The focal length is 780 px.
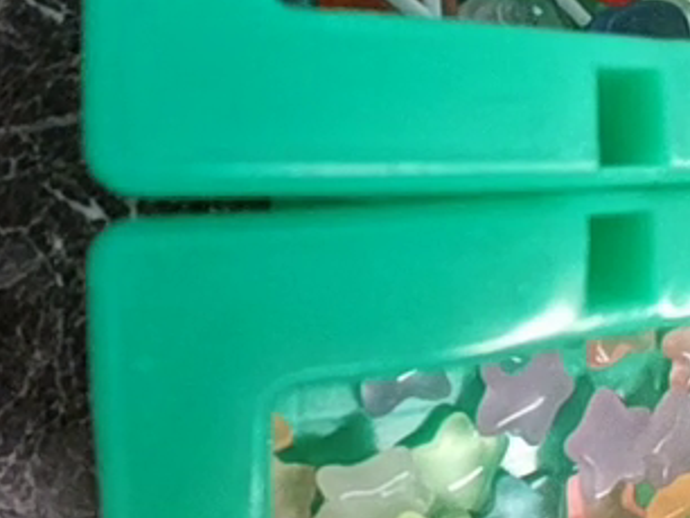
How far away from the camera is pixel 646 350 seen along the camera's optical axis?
0.460 ft

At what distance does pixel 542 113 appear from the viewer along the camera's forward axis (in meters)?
0.05

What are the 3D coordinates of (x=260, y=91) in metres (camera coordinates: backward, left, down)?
(-0.043, 0.005, -0.010)

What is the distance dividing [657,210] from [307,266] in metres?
0.03

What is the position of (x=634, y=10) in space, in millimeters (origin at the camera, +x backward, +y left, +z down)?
(-134, -56, -44)

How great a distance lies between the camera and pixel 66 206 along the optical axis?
134 millimetres

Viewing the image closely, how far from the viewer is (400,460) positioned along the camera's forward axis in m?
0.12

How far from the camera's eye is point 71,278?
0.447 ft

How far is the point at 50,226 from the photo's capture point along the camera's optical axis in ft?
0.44

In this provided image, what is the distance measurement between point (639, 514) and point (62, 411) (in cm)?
11.7

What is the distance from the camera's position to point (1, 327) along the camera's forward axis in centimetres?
13.2

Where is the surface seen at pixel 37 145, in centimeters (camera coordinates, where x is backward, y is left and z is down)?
(-13.1, 5.5, -2.0)

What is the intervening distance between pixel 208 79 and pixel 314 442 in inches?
3.35

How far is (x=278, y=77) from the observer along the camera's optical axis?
0.04 metres

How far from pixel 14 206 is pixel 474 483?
9.5 cm

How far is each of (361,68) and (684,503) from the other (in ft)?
0.48

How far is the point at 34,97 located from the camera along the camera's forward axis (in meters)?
0.13
